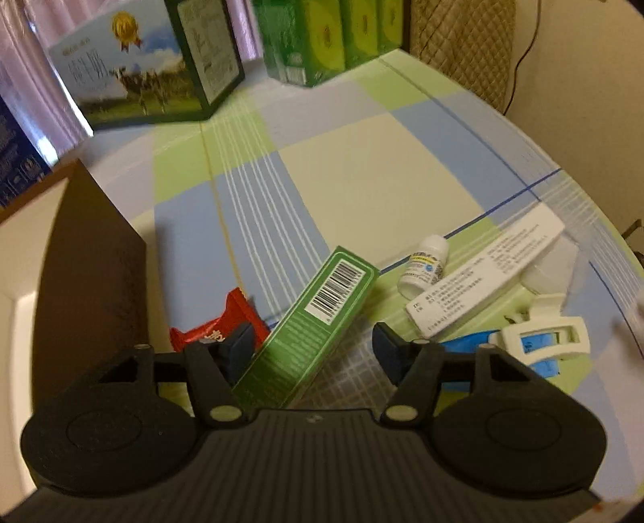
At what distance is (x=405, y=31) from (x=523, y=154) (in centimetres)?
37.5

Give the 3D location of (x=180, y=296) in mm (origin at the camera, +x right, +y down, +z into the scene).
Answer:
(-111, 35, 230)

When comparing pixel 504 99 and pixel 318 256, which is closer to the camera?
pixel 318 256

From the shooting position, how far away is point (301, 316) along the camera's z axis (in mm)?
155

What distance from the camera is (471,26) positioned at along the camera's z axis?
0.478 meters

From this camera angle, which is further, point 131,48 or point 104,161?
point 104,161

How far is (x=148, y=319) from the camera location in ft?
0.726

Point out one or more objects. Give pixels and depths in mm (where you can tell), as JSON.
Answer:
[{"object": "long green carton", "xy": [314, 334], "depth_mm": 151}, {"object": "blue tube", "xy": [463, 348]}, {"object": "long white carton", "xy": [487, 278], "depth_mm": 159}, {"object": "milk carton box", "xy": [145, 68], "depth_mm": 283}, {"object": "small white bottle", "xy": [425, 272], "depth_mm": 194}, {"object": "open brown cardboard box", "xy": [81, 282], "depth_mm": 144}]

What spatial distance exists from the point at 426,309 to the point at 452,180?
0.525ft

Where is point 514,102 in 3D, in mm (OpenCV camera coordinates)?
(602, -459, 669)

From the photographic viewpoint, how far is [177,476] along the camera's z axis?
0.039 meters

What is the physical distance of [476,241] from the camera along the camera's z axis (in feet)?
0.754

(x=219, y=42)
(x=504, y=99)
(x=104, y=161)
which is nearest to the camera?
(x=219, y=42)

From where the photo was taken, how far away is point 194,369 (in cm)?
7.8

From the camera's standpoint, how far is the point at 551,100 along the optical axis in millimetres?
544

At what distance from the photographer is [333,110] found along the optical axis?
1.105 ft

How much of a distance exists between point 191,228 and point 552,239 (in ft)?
0.960

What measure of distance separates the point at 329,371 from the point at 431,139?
260mm
